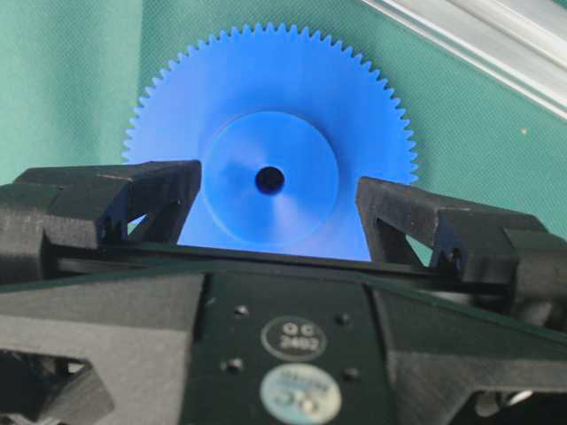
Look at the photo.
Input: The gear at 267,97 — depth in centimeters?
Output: That's 22.6 cm.
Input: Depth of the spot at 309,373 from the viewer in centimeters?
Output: 8.0 cm.
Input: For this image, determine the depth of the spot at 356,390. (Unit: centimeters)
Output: 7.8 cm from the camera.
